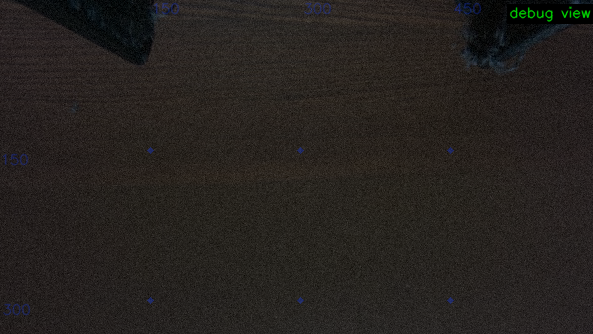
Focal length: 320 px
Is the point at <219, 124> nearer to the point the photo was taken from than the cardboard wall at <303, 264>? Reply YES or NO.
YES
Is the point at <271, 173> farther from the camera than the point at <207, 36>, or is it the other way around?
The point at <271, 173> is further.
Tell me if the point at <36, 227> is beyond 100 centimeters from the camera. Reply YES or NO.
NO
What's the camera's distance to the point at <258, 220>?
Roughly 59.1 centimeters.
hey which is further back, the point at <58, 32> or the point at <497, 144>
The point at <497, 144>, by depth.
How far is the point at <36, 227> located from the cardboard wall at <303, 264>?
~45.3 centimeters
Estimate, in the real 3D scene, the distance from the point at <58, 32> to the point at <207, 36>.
Approximately 12.8 centimeters.
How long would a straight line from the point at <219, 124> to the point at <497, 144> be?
My estimate is 49.4 centimeters.
